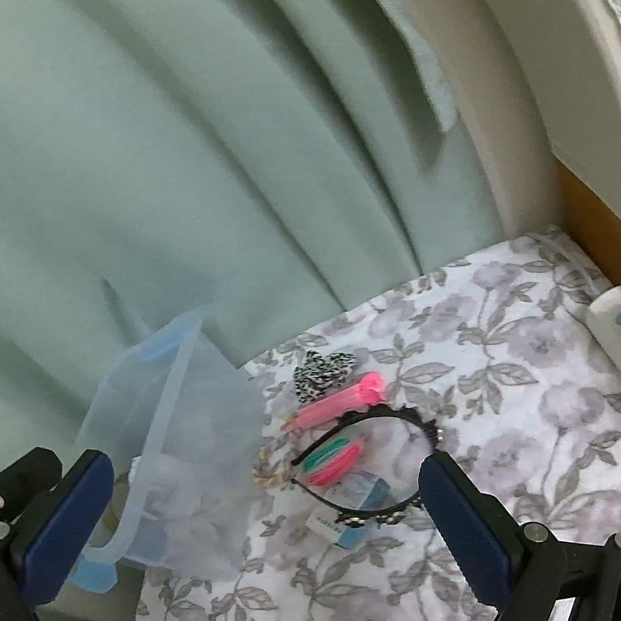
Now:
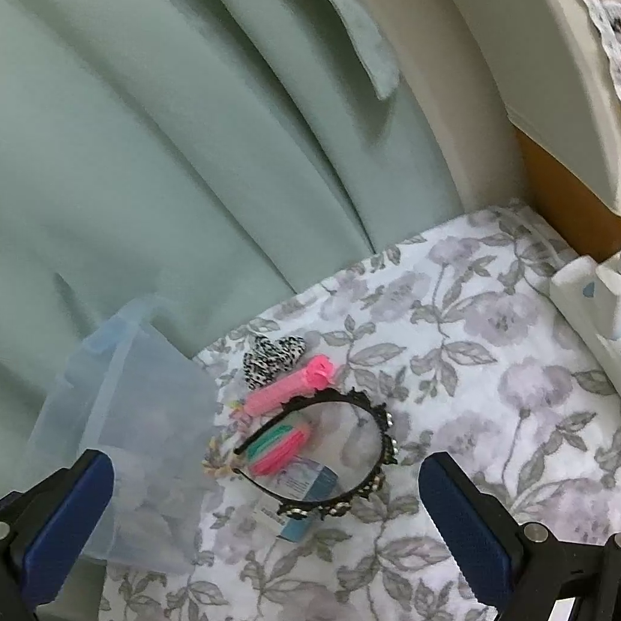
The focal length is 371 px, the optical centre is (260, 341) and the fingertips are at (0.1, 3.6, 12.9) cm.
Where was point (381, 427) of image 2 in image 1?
[432, 441]
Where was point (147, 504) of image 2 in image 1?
[198, 512]
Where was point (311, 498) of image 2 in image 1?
[367, 508]
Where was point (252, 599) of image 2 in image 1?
[303, 603]
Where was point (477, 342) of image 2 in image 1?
[519, 364]
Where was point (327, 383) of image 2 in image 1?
[380, 399]
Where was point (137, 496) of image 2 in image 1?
[186, 503]
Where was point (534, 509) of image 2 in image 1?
[569, 517]
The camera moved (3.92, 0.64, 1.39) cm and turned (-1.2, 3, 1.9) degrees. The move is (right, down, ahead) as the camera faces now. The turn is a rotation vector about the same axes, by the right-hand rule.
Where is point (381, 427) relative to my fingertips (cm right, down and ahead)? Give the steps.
In image 1: (432, 441)
Lens distortion: too large to triangulate
Depth by eye: about 29.7 cm
Right of the camera: about 10.3 cm
Down from the camera: about 7.2 cm
From the fingertips = (right, down, depth) - fingertips = (10.3, 7.2, 29.7) - (0.1, 3.6, 12.9) = (10.2, 3.6, 16.8) cm
Between the fingers? no
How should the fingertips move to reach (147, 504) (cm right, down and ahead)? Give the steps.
In image 1: (198, 512)
Lens distortion: too large to triangulate
Depth by eye: about 32.4 cm
Right of the camera: about -11.0 cm
Down from the camera: about 15.8 cm
From the fingertips = (right, down, depth) - fingertips = (-11.0, 15.8, 32.4) - (0.1, 3.6, 12.9) = (-11.1, 12.2, 19.5) cm
Between the fingers? no
